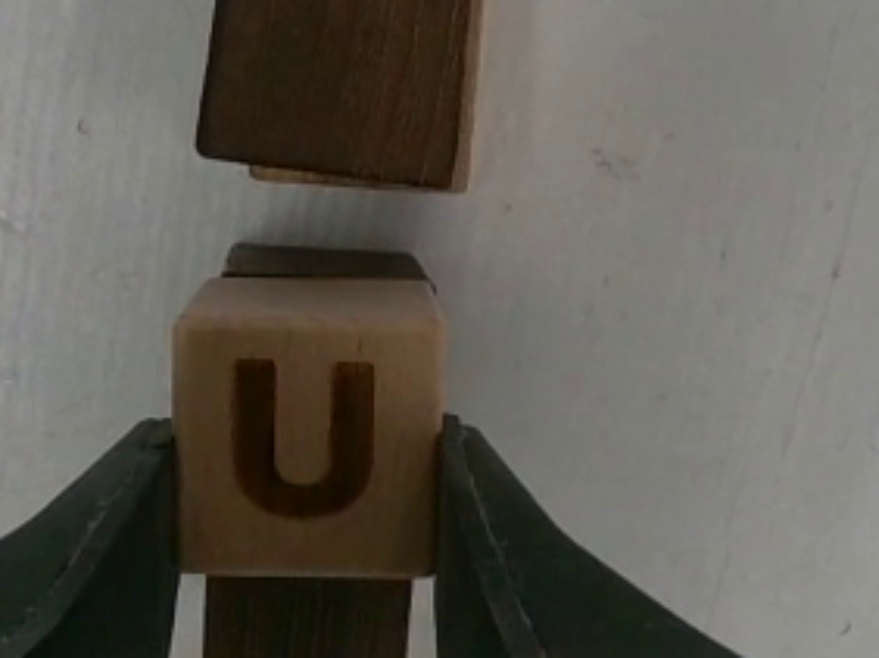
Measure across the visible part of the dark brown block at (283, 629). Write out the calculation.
Physical span ≈ 2.9 cm
Endpoints: (204, 629), (406, 629)
Span in the image = 406 - 204 = 202 px
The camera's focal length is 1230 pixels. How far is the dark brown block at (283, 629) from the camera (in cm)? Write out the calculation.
Depth = focal length · physical span / span in the image = 1230 · 2.9 / 202 = 17.7 cm
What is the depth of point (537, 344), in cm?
20.1
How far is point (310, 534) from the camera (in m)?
0.14
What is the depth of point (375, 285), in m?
0.16
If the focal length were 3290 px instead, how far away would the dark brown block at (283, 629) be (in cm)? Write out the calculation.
Depth = focal length · physical span / span in the image = 3290 · 2.9 / 202 = 47.2 cm
